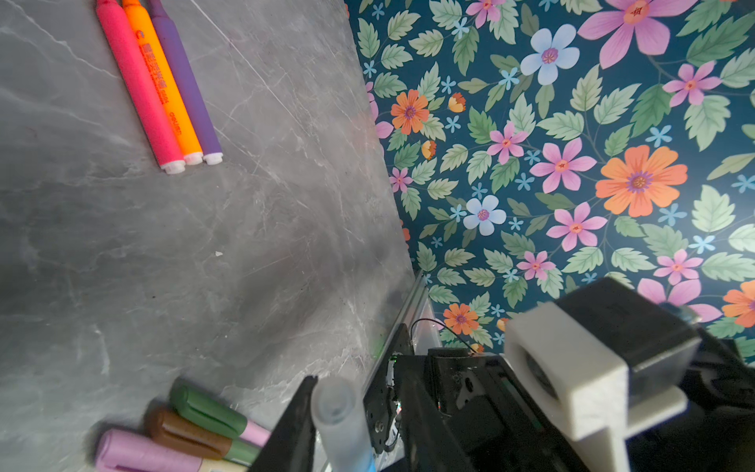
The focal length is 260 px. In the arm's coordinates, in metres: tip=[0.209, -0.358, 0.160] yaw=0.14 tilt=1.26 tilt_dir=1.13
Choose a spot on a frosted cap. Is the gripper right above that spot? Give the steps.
Frosted cap: at (334, 408)
Going straight down, the gripper lands at: (360, 391)
Error right in the image ≈ -0.019 m
Error up in the image ≈ -0.003 m
Image right, in the arm's axes = (cos(yaw), sin(yaw)) = (cos(0.14), sin(0.14)) = (0.990, 0.140)
Image up, in the arm's axes = (-sin(yaw), cos(yaw)) = (-0.140, 0.990)
Move = error right × image right + error up × image up = -0.019 × (0.990, 0.140) + (-0.003) × (-0.140, 0.990) = (-0.018, -0.006) m
Target = tip + move = (0.209, -0.358) + (-0.018, -0.006) = (0.191, -0.364) m
Length of the move = √((-0.018)² + (-0.006)²) = 0.019 m
Lined up (within 0.02 m)? 0.019 < 0.02, so yes
